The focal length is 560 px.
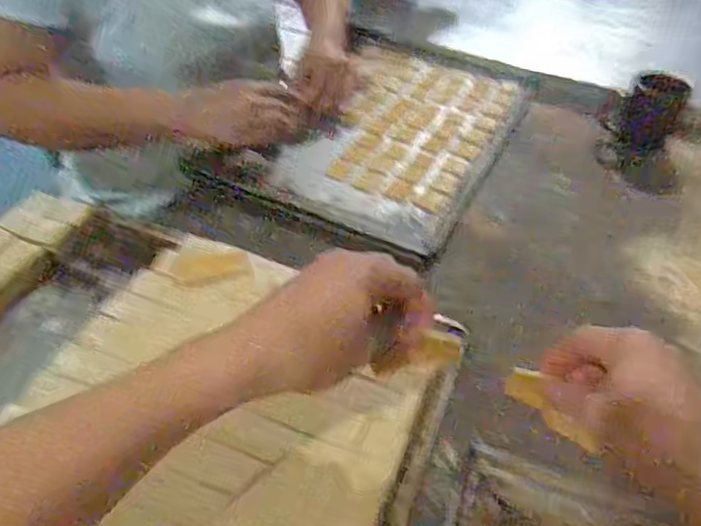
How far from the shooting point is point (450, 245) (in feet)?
1.95

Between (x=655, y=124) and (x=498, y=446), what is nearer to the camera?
(x=498, y=446)

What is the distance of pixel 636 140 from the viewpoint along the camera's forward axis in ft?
2.45

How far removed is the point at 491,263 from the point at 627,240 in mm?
169

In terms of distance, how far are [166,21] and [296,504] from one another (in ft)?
2.05

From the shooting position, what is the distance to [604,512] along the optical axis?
387 mm

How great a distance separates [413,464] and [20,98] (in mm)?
602

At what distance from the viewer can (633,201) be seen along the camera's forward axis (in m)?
0.67

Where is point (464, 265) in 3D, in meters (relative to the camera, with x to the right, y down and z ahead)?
(0.118, 0.003, 0.575)

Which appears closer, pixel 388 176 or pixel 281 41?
pixel 388 176

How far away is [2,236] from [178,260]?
16.5 centimetres

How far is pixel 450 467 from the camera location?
0.41 m

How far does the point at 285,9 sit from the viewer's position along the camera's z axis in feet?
2.79

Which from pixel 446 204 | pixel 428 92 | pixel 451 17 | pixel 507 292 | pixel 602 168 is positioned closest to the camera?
pixel 507 292

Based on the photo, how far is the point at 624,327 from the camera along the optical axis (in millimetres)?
519

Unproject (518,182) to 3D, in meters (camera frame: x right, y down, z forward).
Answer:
(0.206, -0.098, 0.675)

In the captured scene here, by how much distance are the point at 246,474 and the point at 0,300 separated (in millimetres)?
285

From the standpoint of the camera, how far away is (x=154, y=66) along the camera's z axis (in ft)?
2.45

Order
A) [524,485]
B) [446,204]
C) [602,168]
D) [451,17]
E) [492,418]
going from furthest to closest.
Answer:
[451,17], [602,168], [446,204], [492,418], [524,485]

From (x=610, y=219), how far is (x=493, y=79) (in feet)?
1.08

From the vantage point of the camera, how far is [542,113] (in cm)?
79.3

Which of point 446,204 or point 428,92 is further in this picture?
point 428,92

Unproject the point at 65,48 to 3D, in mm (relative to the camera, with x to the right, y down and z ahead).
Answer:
(-339, -255, 682)
